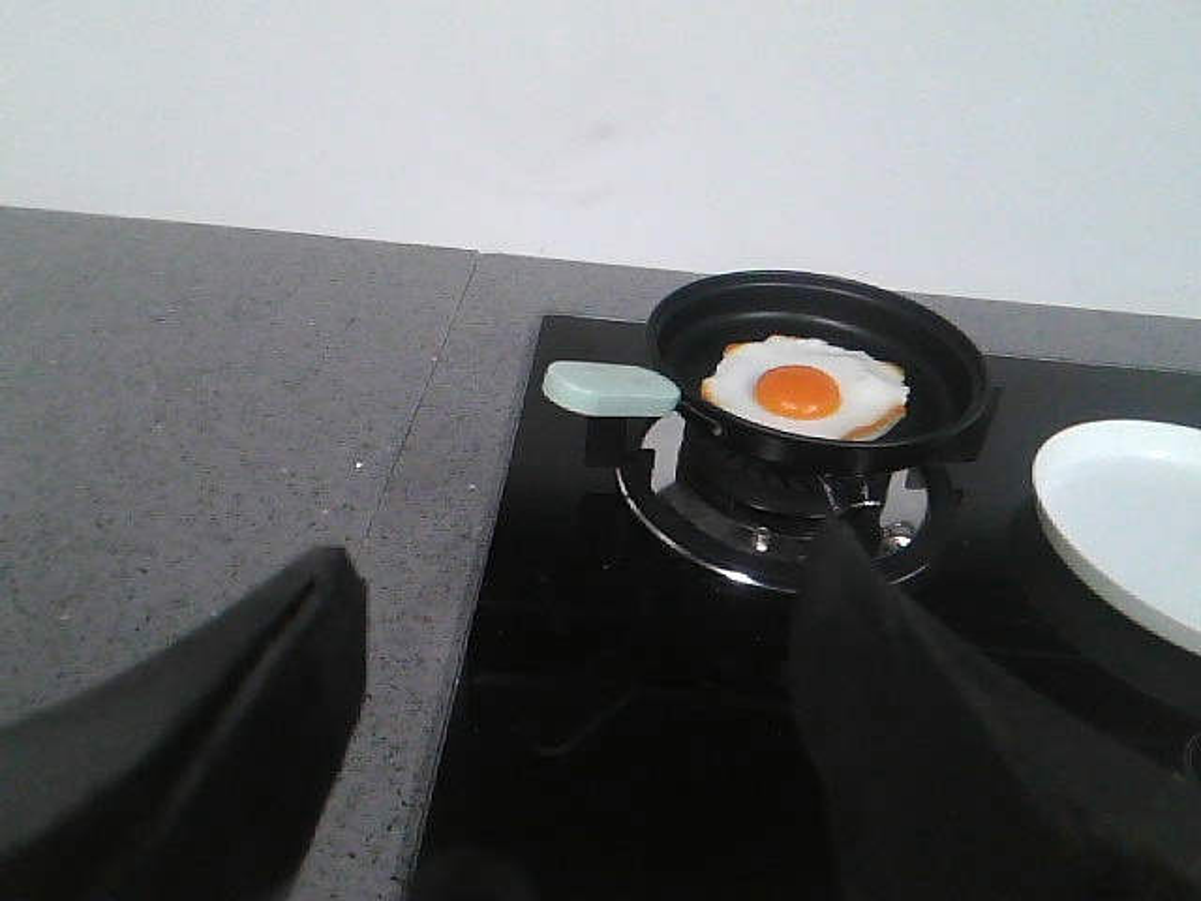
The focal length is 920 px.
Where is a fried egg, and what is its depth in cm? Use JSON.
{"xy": [798, 385], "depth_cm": 44.3}
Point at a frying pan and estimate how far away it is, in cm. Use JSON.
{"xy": [719, 310], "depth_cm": 50.4}
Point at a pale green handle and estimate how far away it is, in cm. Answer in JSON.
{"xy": [590, 389], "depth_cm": 34.9}
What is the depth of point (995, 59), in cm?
61.8
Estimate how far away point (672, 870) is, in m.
0.319
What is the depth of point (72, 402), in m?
0.521
